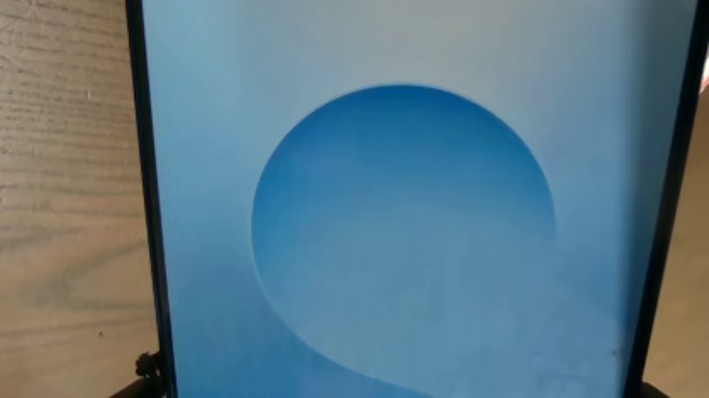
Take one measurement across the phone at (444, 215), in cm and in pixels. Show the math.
Physical size ≈ 7.3 cm
Edge pixels: (148, 215), (672, 215)
Apparent size = 672 - 148 = 524 px
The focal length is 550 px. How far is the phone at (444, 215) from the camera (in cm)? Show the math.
Distance from the camera = focal length × physical size / apparent size = 550 × 7.3 / 524 = 7.7 cm
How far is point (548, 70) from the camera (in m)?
0.070
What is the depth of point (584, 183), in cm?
7.4
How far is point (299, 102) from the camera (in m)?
0.072
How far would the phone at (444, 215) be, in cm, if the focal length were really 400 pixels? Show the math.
Distance from the camera = focal length × physical size / apparent size = 400 × 7.3 / 524 = 5.6 cm
